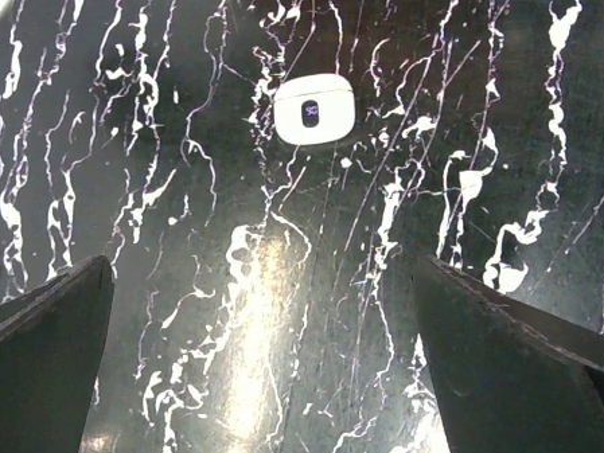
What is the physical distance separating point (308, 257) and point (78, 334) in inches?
9.75

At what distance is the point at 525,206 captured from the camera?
0.328m

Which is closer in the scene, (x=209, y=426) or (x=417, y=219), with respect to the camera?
(x=417, y=219)

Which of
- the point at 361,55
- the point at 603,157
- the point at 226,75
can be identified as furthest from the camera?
the point at 226,75

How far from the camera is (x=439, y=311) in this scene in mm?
129

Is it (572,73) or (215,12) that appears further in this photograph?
(215,12)

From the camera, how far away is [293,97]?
347 mm

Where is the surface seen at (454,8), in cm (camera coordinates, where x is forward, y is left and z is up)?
(34.4, -9.9, 14.3)

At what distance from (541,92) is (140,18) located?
0.300m

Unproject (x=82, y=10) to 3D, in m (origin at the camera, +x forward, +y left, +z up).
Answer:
(0.424, 0.186, 0.184)

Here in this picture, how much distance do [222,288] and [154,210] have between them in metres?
0.081

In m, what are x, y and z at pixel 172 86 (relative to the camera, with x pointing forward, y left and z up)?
(0.397, 0.100, 0.108)

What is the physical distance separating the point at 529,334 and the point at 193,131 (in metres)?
0.335

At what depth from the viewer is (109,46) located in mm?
415

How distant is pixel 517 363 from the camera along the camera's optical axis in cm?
9.0

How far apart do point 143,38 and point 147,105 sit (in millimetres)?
56

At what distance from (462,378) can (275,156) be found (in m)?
0.274

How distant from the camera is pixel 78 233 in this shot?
1.355 feet

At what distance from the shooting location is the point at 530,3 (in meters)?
0.332

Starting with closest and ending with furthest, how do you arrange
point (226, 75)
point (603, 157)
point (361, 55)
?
point (603, 157), point (361, 55), point (226, 75)

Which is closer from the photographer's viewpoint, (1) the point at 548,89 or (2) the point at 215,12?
(1) the point at 548,89

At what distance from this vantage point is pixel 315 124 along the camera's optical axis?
34.2 cm

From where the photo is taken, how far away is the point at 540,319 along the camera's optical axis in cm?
9.9
